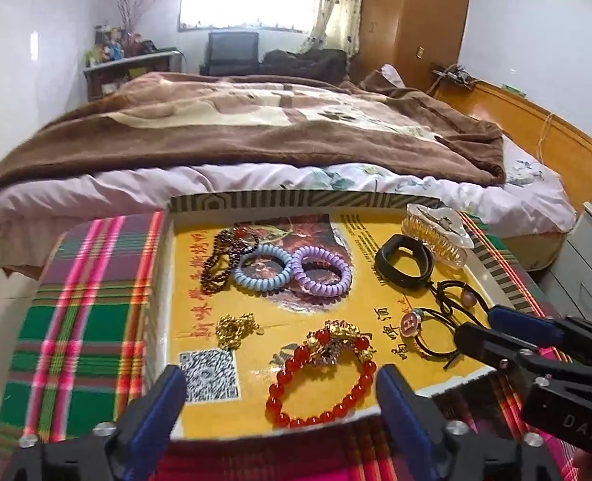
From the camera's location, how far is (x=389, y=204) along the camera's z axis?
1.129 ft

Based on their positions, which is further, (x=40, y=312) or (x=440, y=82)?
(x=440, y=82)

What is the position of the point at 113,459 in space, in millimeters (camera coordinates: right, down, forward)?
(-48, 55, 49)

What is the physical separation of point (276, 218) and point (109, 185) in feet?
1.118

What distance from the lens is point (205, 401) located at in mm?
153

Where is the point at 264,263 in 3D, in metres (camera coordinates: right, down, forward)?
(-0.027, 0.020, 0.255)

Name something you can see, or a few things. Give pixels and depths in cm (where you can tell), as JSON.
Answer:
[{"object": "blue coil hair tie", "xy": [262, 272]}, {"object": "QR code", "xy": [209, 374], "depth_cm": 16.8}, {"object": "pink-and-green plaid cloth", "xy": [80, 307], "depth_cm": 19.3}, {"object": "office chair", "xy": [233, 51], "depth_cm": 208.1}, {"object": "brown blanket", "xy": [262, 130], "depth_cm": 71.5}, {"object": "red bead bracelet", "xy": [319, 384]}]

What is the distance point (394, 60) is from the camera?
1.690 metres

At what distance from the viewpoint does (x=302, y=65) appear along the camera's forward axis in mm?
2026

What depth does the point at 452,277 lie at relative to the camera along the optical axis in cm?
28.1

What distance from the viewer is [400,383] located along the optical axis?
0.089 metres

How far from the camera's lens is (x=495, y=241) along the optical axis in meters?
0.372

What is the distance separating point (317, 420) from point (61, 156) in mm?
653

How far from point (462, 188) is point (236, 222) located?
2.050 feet

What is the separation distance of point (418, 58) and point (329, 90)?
749mm

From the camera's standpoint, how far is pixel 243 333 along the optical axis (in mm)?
196

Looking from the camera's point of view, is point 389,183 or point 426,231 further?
point 389,183

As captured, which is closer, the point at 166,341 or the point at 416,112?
the point at 166,341
